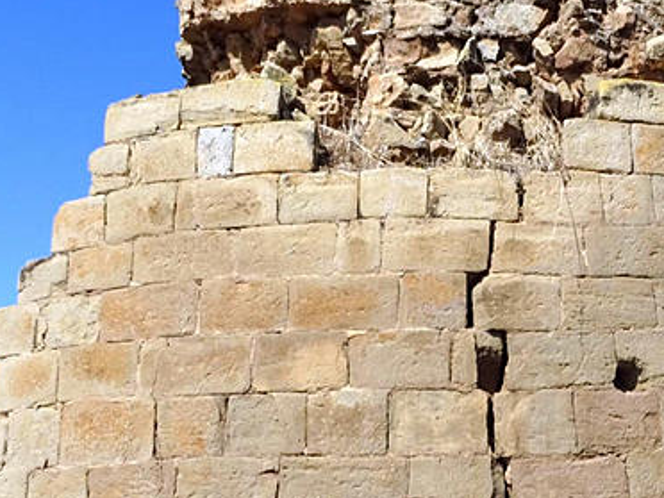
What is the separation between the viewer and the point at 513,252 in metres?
4.94

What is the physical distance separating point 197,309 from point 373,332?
3.11 ft

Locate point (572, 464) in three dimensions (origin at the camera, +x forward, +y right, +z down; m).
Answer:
(4.54, 1.16, 1.04)

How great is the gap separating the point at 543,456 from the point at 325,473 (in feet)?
3.47

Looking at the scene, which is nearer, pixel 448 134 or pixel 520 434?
pixel 520 434

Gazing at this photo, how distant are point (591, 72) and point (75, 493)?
3.67 meters

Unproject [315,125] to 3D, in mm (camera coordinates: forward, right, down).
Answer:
(5418, -79, -655)

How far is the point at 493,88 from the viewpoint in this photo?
19.0 ft

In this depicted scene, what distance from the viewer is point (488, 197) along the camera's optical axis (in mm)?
5064

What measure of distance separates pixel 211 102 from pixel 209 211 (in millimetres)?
648

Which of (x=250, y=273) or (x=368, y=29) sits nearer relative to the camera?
(x=250, y=273)

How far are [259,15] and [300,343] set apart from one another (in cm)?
243

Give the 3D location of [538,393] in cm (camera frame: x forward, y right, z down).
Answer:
(468, 101, 71)

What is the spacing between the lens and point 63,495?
5112mm

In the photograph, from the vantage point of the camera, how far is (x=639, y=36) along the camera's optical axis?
577cm

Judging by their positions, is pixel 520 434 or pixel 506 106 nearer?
pixel 520 434

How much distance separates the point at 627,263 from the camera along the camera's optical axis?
4.91 m

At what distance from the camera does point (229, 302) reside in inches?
201

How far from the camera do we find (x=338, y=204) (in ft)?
16.9

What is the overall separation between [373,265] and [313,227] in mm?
387

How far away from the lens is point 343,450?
4.68 metres
